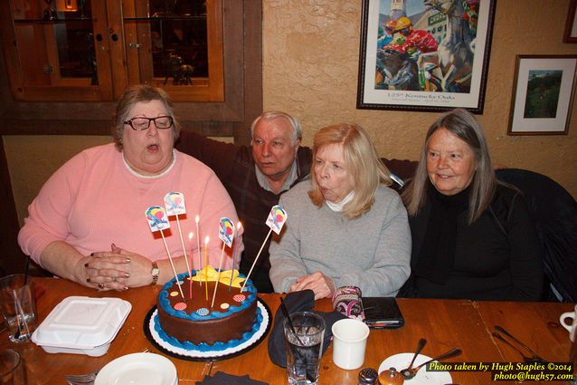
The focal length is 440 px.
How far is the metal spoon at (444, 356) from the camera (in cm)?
132.3
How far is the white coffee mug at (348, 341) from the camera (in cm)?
128.2
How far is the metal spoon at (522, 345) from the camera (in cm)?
134.6
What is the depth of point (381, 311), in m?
1.499
